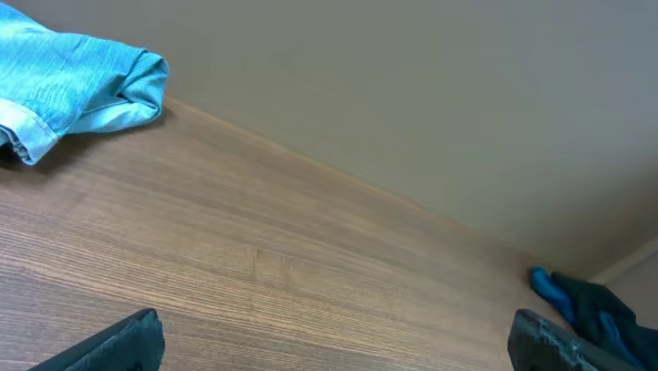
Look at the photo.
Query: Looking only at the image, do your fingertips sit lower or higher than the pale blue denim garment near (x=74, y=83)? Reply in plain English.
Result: The fingertips are lower in the image.
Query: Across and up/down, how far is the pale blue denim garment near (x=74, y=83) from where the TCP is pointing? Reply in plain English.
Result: Lining up the fingers on the pale blue denim garment means moving them 26.1 cm to the left and 2.1 cm up.
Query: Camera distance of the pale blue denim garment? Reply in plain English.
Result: Seen from the camera, the pale blue denim garment lies at a depth of 35.0 cm.
